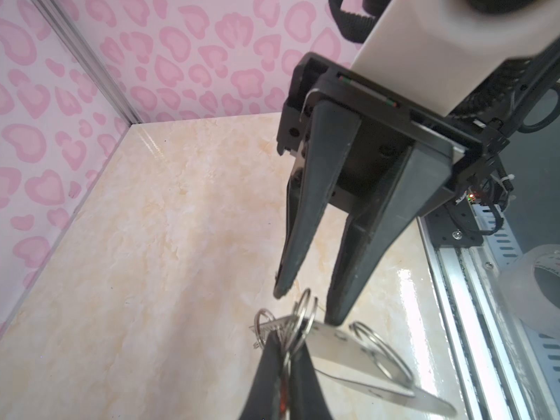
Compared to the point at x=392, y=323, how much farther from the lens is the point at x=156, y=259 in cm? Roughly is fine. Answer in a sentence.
That's about 11 cm.

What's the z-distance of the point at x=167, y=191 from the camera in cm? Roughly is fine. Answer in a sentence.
The point at x=167, y=191 sits about 53 cm away.

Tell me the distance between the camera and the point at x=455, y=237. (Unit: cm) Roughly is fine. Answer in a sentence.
I'd estimate 37 cm.

